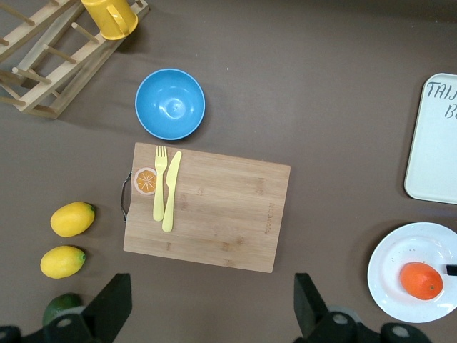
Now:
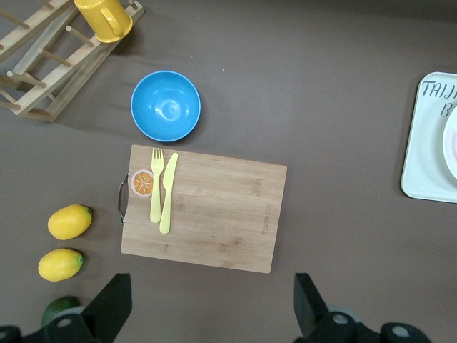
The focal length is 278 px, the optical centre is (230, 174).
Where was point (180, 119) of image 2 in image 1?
[184, 118]
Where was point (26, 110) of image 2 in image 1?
[30, 107]
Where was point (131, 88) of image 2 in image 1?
[135, 85]
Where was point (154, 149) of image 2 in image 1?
[158, 147]
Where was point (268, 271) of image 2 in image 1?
[270, 271]
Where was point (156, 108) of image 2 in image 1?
[160, 107]
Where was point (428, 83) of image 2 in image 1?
[432, 84]
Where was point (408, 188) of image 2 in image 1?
[411, 189]
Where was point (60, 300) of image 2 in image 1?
[62, 297]
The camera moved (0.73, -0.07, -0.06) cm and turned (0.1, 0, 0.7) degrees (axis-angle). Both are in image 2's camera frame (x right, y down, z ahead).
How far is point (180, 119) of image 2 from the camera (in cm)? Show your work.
In image 1: (184, 118)
Lens distortion: small
Without the rotation = (184, 118) rotated by (-0.1, 0, -0.7) degrees = (183, 119)
Disparity in x = 183 - 180 = 3 px, too small to triangulate
Depth: about 57.3 cm
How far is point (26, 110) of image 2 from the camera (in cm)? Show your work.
In image 1: (30, 107)
Lens distortion: small
Without the rotation = (30, 107) rotated by (-0.1, 0, -0.7) degrees = (29, 110)
Disparity in x = 29 - 26 = 3 px, too small to triangulate
Depth: about 49.8 cm
